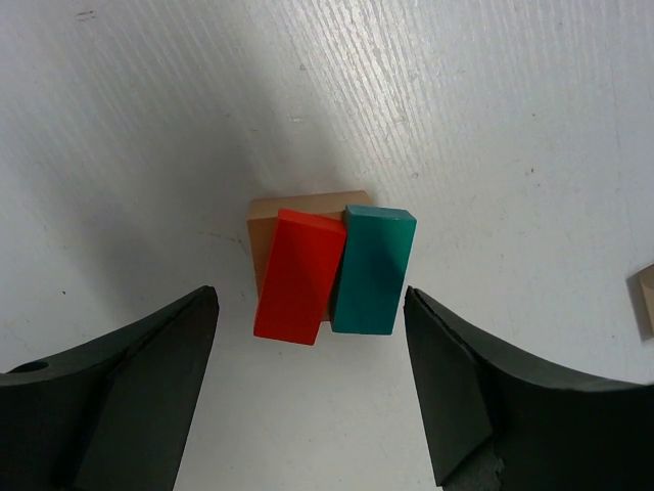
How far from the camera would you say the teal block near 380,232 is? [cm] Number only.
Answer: 14.5
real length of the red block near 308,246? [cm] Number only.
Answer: 5.2
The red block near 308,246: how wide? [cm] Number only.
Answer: 2.6
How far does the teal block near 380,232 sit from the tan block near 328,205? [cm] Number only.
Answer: 2.7
